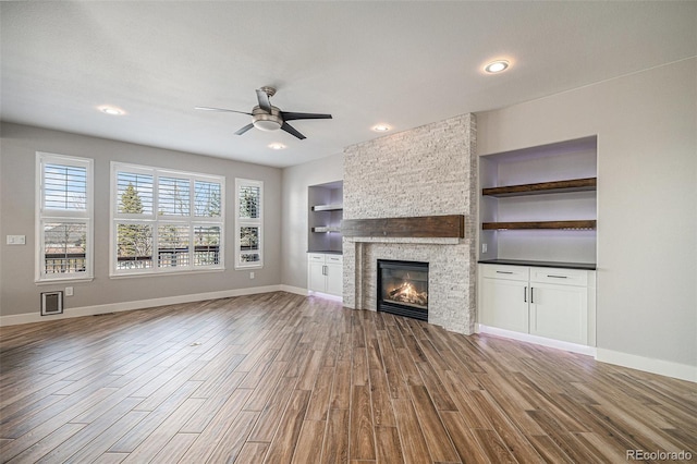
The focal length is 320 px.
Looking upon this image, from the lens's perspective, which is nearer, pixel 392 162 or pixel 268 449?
pixel 268 449

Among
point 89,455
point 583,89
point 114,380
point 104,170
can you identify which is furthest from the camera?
point 104,170

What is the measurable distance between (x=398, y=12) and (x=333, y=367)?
3.13m

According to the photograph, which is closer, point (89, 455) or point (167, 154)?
point (89, 455)

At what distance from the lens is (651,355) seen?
3.11 metres

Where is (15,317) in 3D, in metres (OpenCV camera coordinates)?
(-4.92, 1.26, 4.73)

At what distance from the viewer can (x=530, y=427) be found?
85.6 inches

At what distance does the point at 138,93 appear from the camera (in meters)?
3.72

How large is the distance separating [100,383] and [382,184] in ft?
14.2

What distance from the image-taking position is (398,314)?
5.28m

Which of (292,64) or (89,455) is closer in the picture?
(89,455)

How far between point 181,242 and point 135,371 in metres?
3.76

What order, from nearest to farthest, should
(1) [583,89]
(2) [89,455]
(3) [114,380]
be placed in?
1. (2) [89,455]
2. (3) [114,380]
3. (1) [583,89]

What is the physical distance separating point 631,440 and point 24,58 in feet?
18.8

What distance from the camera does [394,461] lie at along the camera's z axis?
6.03ft

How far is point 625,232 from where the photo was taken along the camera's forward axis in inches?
130

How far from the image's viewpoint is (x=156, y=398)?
257 cm

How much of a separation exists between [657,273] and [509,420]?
226 cm

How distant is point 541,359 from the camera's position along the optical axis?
3395 millimetres

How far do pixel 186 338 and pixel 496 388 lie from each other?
360cm

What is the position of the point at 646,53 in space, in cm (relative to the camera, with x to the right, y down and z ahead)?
(271, -162, 290)

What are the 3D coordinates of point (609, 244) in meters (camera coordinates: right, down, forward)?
(2.77, 0.13, 3.39)

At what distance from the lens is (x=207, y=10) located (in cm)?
237
